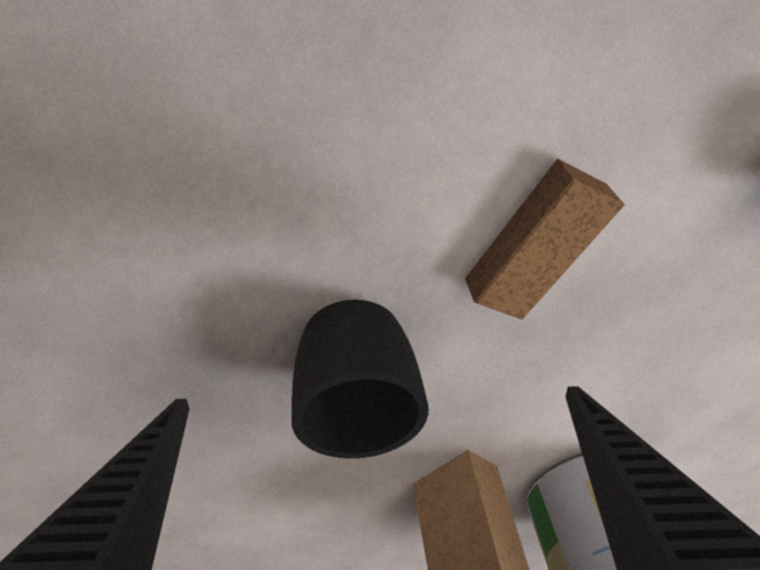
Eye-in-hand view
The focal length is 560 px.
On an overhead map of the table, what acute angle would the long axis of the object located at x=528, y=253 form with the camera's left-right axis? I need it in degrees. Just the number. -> 62
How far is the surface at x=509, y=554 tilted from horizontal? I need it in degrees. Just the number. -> 90
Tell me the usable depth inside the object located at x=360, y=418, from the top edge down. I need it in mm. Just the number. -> 38
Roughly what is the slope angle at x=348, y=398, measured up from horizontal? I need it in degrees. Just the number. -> 83
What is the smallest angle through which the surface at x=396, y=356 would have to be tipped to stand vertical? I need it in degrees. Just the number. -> 1
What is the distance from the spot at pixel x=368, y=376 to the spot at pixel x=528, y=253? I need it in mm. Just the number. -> 66
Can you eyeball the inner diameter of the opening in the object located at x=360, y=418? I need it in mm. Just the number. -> 40
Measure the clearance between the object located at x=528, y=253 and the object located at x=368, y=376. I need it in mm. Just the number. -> 27
